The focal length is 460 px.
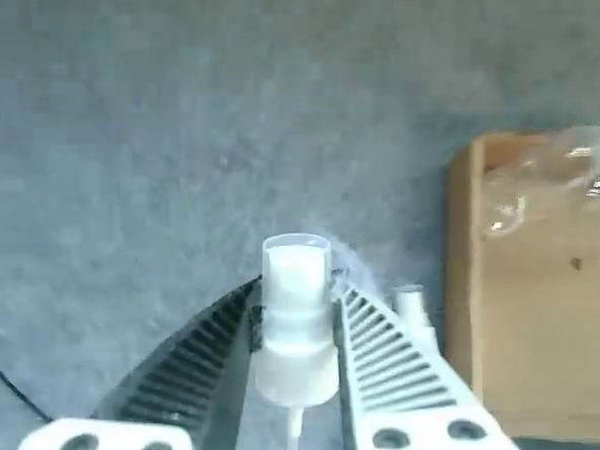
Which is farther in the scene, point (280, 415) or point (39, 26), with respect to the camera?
point (39, 26)

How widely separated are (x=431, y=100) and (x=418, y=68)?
0.022 metres

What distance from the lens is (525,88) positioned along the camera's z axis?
284 mm

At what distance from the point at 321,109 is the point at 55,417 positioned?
236 millimetres

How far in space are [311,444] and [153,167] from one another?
185mm

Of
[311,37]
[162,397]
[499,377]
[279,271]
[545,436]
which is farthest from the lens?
[311,37]

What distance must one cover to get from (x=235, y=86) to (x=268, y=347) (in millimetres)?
197

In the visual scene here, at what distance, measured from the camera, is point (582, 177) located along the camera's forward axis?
0.903 ft

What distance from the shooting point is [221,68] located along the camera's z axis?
11.04 inches

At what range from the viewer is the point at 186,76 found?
280 millimetres

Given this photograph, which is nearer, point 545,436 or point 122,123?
point 545,436

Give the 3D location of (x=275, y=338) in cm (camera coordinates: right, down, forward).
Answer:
(-0.7, 3.1, 12.5)

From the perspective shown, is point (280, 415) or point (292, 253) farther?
point (280, 415)

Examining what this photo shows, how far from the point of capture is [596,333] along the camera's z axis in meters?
0.266

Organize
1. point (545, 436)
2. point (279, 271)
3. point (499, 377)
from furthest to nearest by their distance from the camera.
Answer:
1. point (499, 377)
2. point (545, 436)
3. point (279, 271)

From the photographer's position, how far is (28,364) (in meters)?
0.260

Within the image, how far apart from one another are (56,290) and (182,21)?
0.179 m

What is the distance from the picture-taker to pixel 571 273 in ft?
0.888

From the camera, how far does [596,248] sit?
0.272 meters

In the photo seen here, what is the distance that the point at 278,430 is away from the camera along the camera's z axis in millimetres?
258

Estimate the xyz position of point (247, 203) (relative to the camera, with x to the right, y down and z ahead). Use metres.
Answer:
(-0.032, -0.013, 0.273)

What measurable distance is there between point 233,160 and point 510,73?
17.8 cm

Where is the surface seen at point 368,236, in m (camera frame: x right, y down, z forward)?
(0.041, 0.007, 0.272)
